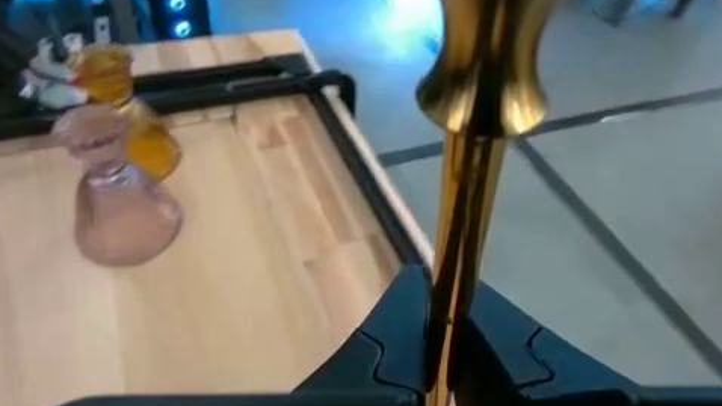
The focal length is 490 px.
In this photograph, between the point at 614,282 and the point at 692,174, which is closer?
the point at 614,282

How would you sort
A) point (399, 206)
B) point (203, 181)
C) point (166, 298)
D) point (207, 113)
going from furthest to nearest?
point (207, 113) > point (399, 206) > point (203, 181) > point (166, 298)

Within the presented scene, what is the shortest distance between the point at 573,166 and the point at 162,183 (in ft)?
6.419

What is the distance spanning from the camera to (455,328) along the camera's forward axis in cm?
8.4

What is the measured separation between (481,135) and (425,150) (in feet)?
6.654

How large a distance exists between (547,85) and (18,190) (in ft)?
8.199

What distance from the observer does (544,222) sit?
1.787 meters

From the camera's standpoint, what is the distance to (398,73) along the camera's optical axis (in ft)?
8.121

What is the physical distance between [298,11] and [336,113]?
7.891 feet

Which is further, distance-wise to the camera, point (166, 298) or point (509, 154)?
point (509, 154)

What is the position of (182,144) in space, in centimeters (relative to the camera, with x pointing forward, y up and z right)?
(42.0, 4.9, -14.8)

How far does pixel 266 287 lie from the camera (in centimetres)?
33.0

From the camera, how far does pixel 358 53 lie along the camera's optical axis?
2590mm

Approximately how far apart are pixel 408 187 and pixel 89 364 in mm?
1642

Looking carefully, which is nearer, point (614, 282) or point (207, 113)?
point (207, 113)

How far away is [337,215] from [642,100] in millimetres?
2452

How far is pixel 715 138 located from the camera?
7.431 feet

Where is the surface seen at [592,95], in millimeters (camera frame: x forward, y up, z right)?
(2438, 551, 1191)

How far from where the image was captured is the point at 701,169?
208.1cm

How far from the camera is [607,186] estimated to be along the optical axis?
1960 millimetres

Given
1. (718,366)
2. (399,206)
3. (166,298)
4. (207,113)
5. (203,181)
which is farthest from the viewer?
(718,366)

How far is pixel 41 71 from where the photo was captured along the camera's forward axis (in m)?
0.672

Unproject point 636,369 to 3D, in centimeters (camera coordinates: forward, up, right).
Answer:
(139.6, -49.7, 82.4)
